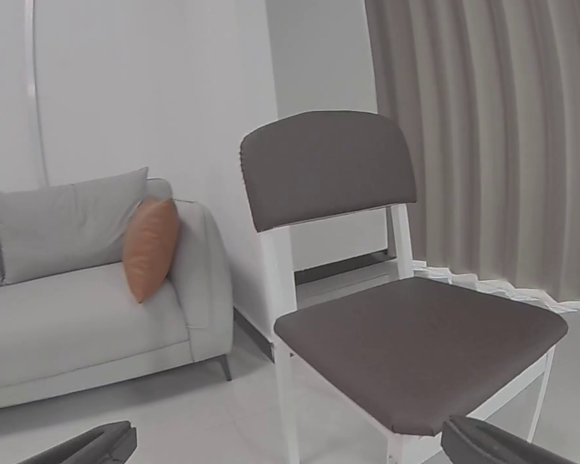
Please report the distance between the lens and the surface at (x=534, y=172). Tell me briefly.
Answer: About 1.40 m.
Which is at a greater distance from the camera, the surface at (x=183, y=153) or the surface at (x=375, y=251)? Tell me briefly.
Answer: The surface at (x=375, y=251) is the more distant one.
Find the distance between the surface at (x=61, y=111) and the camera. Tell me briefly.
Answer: Approximately 1.48 m.
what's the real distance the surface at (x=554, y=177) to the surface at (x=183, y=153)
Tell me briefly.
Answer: My estimate is 1.83 m.
